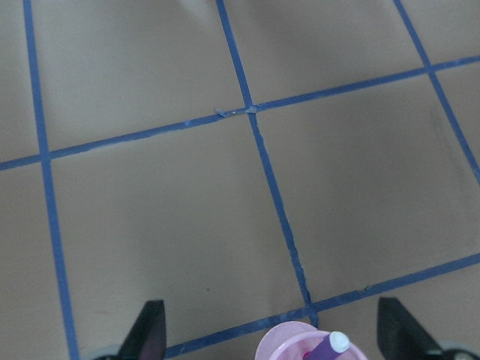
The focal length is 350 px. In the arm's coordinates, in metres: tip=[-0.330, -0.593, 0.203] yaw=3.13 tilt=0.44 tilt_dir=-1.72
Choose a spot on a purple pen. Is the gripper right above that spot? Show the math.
Purple pen: at (334, 344)
Where the gripper would land: (243, 302)
Offset right in the image: about 0.060 m
Offset up in the image: about -0.029 m
Image right, in the arm's axes = (cos(yaw), sin(yaw)) = (cos(3.13), sin(3.13)) = (-1.000, 0.012)
Image up, in the arm's axes = (-sin(yaw), cos(yaw)) = (-0.012, -1.000)
Move = offset right * image right + offset up * image up = 0.060 * (-1.000, 0.012) + (-0.029) * (-0.012, -1.000) = (-0.060, 0.030) m
Target = tip + move = (-0.330, -0.593) + (-0.060, 0.030) = (-0.390, -0.563) m
Length of the move = sqrt((-0.060)^2 + 0.030^2) = 0.067 m
Lined up (within 0.02 m)? 0.067 >= 0.02, so no
